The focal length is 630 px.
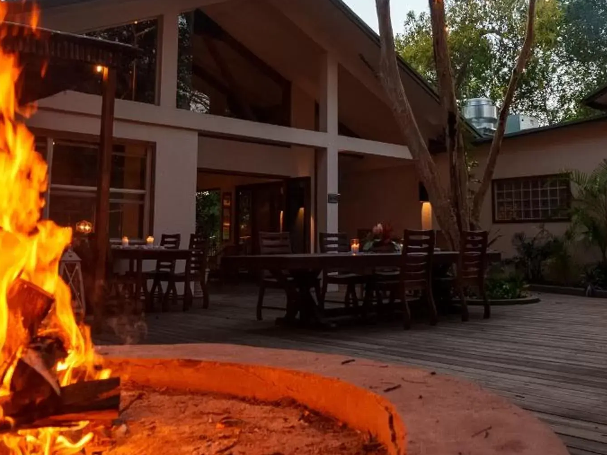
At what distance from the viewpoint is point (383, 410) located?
2.08 metres

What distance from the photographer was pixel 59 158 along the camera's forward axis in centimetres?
1033

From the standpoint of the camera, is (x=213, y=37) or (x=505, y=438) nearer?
(x=505, y=438)

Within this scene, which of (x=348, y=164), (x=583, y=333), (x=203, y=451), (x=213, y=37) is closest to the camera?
(x=203, y=451)

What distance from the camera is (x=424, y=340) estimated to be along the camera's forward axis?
21.3 ft

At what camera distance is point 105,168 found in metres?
6.79

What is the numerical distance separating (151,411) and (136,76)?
9.46 metres

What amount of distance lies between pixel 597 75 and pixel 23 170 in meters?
27.9

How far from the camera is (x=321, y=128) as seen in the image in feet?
44.3

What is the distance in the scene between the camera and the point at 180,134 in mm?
11414

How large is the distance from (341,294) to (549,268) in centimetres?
494

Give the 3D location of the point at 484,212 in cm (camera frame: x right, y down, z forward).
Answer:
(449, -40, 1582)

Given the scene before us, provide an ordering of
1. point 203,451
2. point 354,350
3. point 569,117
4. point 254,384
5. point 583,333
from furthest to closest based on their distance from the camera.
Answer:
point 569,117 → point 583,333 → point 354,350 → point 254,384 → point 203,451

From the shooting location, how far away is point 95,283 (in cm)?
677

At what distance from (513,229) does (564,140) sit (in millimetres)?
2366

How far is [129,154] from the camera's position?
36.4 feet

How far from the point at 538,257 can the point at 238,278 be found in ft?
23.5

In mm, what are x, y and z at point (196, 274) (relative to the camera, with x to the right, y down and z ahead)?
(-1683, 717, 9737)

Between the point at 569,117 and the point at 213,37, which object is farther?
the point at 569,117

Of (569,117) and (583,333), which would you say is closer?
(583,333)

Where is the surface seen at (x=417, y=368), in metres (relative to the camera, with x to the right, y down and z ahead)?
(0.45, 0.56, 2.57)

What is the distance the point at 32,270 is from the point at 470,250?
23.9 feet

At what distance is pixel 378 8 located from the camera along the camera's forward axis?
10123 mm
